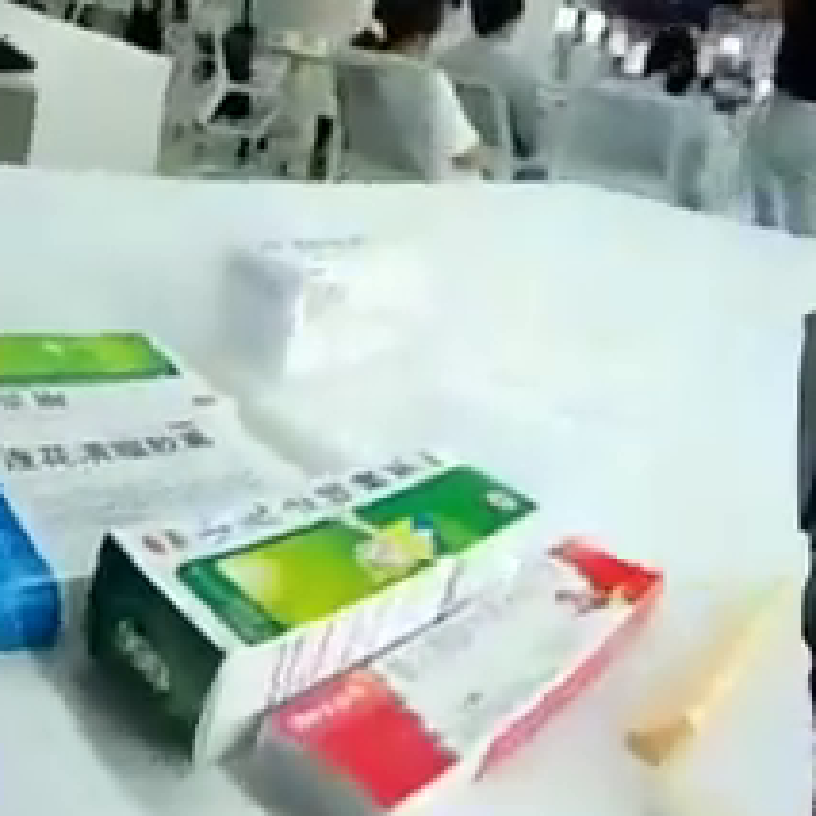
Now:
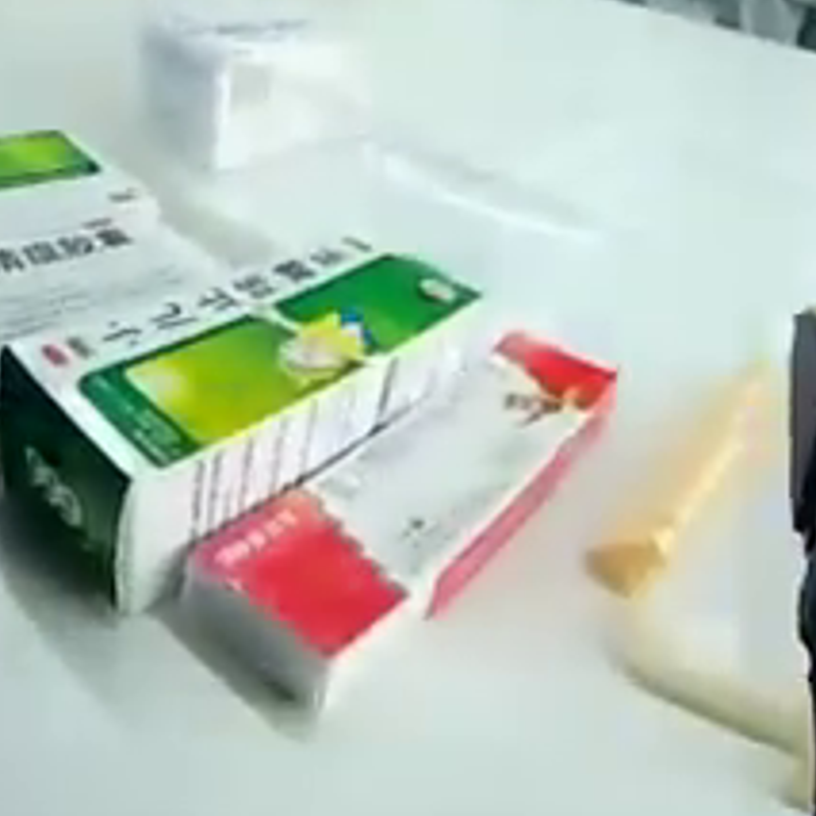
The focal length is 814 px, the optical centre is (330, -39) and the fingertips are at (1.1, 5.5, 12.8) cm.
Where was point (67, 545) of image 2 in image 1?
[150, 706]
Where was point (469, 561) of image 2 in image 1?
[518, 732]
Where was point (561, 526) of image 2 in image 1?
[603, 706]
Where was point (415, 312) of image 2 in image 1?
[481, 519]
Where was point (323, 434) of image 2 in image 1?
[391, 622]
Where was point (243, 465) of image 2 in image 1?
[320, 646]
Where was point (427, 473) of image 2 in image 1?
[483, 657]
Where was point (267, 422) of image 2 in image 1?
[344, 611]
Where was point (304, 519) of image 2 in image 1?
[370, 692]
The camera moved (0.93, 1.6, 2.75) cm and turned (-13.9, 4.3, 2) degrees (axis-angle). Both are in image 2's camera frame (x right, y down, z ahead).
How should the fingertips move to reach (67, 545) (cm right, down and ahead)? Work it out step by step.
Match in image 1: (150, 706)
Lens distortion: too large to triangulate
Estimated depth: about 14.3 cm
Right of the camera: about -6.0 cm
Down from the camera: about 13.3 cm
Offset = (right, down, depth) - fingertips = (-6.0, 13.3, 14.3) - (1.1, 5.5, 12.8) = (-7.1, 7.8, 1.5) cm
Between the fingers? no
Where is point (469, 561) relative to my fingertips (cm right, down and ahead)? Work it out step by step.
Match in image 1: (518, 732)
Lens distortion: too large to triangulate
Estimated depth: about 15.1 cm
Right of the camera: about 3.2 cm
Down from the camera: about 14.1 cm
Offset = (right, down, depth) - fingertips = (3.2, 14.1, 15.1) - (1.1, 5.5, 12.8) = (2.1, 8.6, 2.3) cm
Between the fingers? no
